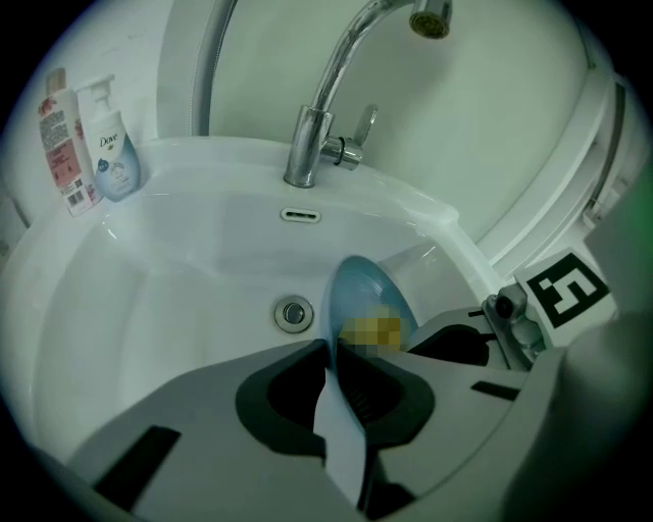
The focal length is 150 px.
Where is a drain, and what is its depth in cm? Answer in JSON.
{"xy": [293, 312], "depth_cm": 23.8}
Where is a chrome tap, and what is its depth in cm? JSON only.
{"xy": [311, 146], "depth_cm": 16.8}
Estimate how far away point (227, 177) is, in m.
0.169
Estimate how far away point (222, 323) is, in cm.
19.1
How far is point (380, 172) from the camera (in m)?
0.274
